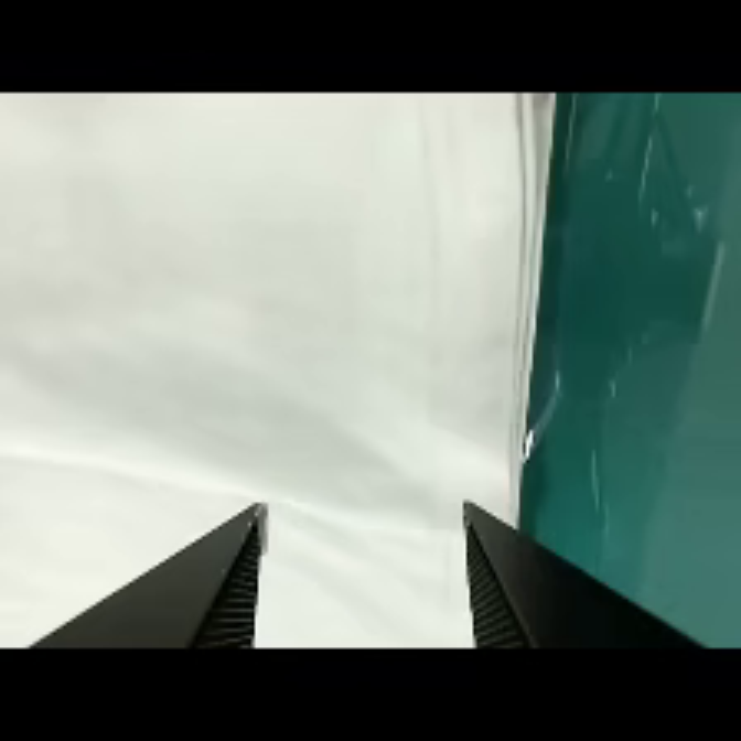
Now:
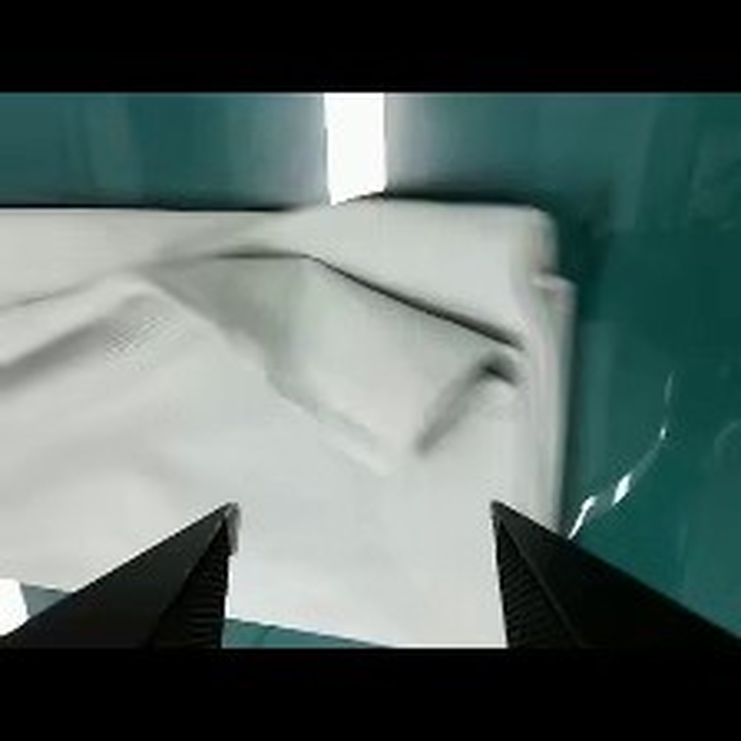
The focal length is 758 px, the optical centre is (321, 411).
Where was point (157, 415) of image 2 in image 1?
[107, 443]
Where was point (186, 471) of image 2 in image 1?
[145, 504]
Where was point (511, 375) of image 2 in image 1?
moved
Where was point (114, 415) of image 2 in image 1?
[55, 444]
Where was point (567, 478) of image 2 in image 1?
moved
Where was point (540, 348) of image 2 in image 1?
moved
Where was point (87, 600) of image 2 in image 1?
on the gripper
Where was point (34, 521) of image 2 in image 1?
out of view
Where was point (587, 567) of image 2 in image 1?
on the gripper
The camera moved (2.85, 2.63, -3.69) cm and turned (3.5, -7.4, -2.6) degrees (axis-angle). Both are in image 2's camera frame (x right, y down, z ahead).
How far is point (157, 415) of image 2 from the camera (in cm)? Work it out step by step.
In image 1: (107, 443)
Lens distortion: small
Corrected for the turn = (107, 443) rotated by (-3.5, 7.4, 2.6) degrees = (207, 481)
Shift in y = 481 - 415 = 66 px
Pixels from centre = 481 - 411 = 70 px
Depth = (focal length · move down - pixels from centre · move ahead) / shift = (758 · 2.63 - 70 · (-3.69)) / 66 = (1993.54 - (-258.3)) / 66 = 2251.84 / 66 = 34.1 cm
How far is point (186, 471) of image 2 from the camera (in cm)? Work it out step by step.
In image 1: (145, 504)
Lens distortion: small
Corrected for the turn = (145, 504) rotated by (-3.5, 7.4, 2.6) degrees = (240, 543)
Shift in y = 543 - 471 = 72 px
Pixels from centre = 543 - 411 = 132 px
Depth = (focal length · move down - pixels from centre · move ahead) / shift = (758 · 2.63 - 132 · (-3.69)) / 72 = (1993.54 - (-487.08)) / 72 = 2480.62 / 72 = 34.5 cm
